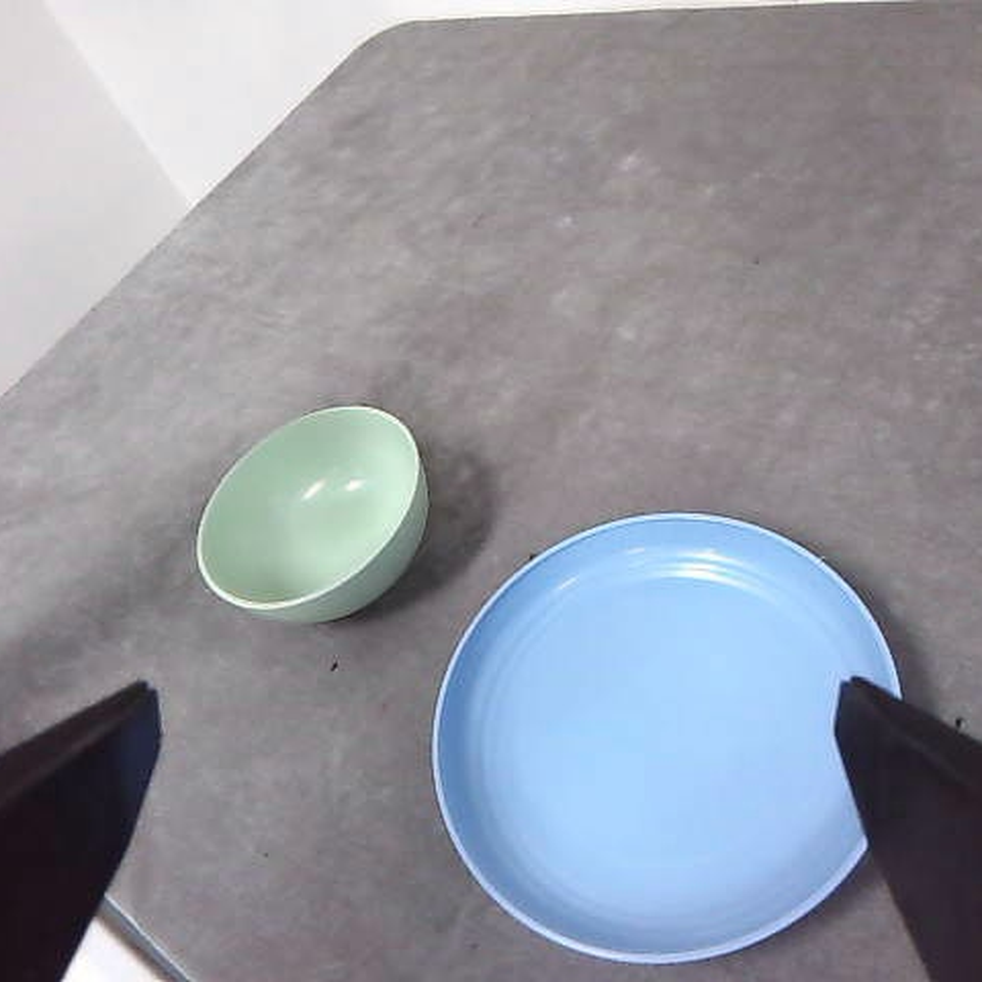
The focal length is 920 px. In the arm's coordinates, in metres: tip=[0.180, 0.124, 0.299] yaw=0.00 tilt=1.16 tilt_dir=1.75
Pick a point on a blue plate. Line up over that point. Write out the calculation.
Blue plate: pixel (657, 739)
Spot straight below the gripper: below the image
Offset right in the image ≈ -0.034 m
Offset up in the image ≈ 0.134 m
Image right, in the arm's axes = (cos(yaw), sin(yaw)) = (cos(0.00), sin(0.00)) = (1.000, 0.000)
Image up, in the arm's axes = (-sin(yaw), cos(yaw)) = (0.000, 1.000)
Move = offset right × image right + offset up × image up = -0.034 × (1.000, 0.000) + 0.134 × (0.000, 1.000) = (-0.034, 0.134) m
Target = tip + move = (0.180, 0.124) + (-0.034, 0.134) = (0.146, 0.258) m
Length of the move = √((-0.034)² + 0.134²) = 0.138 m
Lined up already (within 0.02 m)? 0.138 ≥ 0.02, so no
